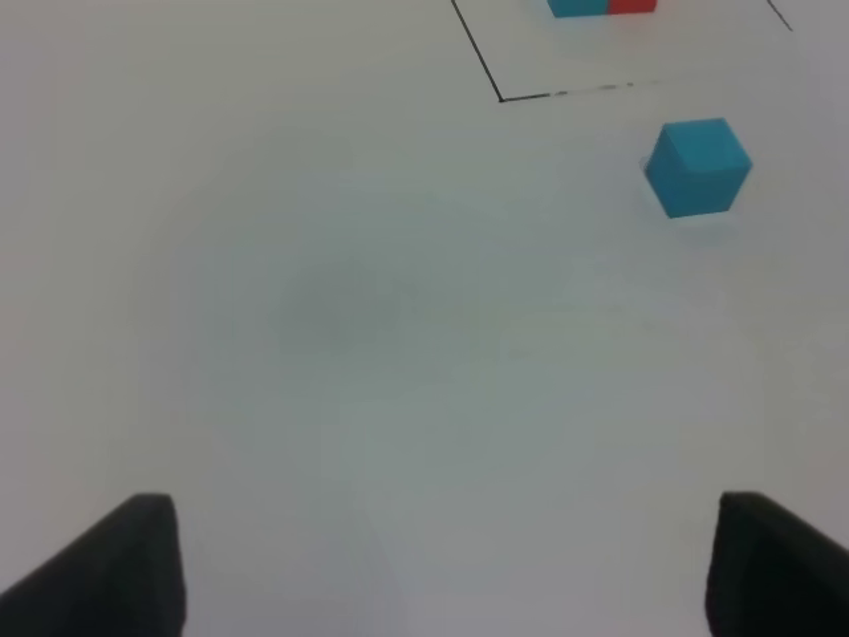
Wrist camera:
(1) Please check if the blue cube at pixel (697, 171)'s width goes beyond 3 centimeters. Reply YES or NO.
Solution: YES
